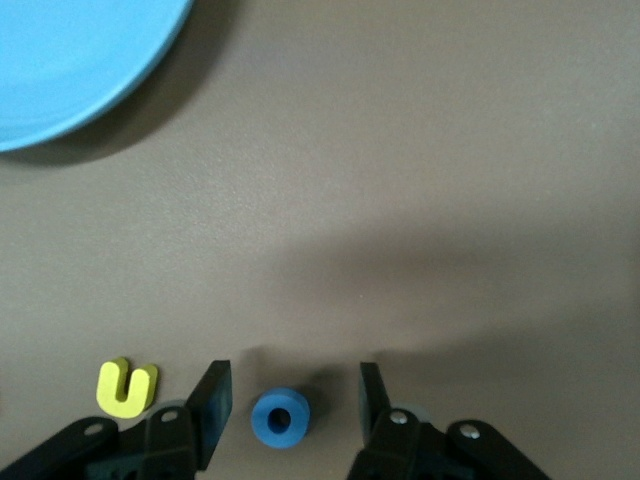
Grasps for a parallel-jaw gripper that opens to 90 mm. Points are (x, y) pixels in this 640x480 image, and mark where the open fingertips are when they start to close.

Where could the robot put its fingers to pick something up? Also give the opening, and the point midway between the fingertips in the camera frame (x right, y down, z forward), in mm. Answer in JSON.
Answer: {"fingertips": [[232, 396], [331, 432]], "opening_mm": 47, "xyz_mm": [-18, 78, 174]}

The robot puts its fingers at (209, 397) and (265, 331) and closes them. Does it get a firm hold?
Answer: No

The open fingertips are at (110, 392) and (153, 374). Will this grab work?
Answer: No

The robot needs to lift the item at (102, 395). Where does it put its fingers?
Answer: [[83, 373], [178, 398]]

